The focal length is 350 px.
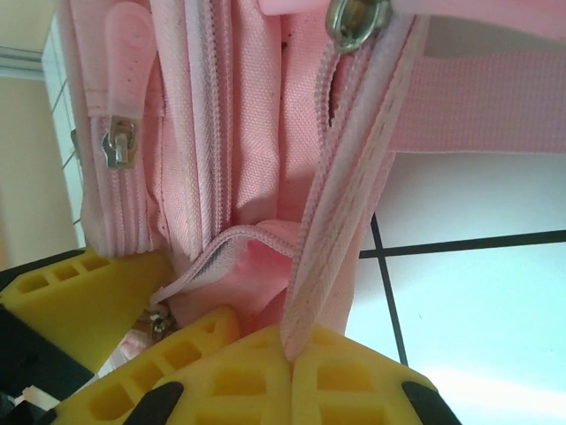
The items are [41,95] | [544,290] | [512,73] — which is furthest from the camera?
[41,95]

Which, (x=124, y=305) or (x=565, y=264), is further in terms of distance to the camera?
(x=124, y=305)

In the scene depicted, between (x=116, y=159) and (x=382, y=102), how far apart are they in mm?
100

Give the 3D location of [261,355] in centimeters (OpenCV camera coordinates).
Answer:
(-0.5, 2.9, 7.4)

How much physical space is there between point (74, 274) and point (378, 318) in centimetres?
13.9

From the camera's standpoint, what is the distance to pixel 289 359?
0.072m

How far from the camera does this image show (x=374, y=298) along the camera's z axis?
0.566ft

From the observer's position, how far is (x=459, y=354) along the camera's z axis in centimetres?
14.5

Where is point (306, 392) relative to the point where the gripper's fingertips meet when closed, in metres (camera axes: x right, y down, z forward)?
(0.002, -0.004, -0.033)

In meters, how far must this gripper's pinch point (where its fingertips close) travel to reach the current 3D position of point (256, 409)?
0.037

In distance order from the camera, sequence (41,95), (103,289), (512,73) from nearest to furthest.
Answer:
1. (512,73)
2. (103,289)
3. (41,95)

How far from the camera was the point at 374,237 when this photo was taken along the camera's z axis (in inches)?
6.62

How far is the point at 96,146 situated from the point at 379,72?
4.14 inches

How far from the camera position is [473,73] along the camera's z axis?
101 millimetres

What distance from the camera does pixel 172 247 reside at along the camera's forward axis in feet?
0.471

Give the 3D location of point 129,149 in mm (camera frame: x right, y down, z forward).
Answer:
(-57, -25, 129)

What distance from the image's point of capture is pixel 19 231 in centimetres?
61.9

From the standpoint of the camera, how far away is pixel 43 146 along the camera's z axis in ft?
2.166

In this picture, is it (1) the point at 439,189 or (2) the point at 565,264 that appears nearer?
(2) the point at 565,264

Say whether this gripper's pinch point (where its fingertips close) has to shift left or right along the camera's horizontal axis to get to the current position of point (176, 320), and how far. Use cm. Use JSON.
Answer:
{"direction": "left", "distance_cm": 4.6}

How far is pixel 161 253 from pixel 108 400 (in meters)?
0.067

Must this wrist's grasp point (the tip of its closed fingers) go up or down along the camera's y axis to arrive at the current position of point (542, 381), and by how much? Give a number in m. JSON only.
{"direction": "down", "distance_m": 0.025}

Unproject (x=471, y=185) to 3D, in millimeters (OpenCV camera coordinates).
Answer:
(72, -12, 133)

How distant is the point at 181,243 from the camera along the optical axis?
0.433 ft

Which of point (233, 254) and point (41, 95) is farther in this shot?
point (41, 95)

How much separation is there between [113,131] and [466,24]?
0.423 ft
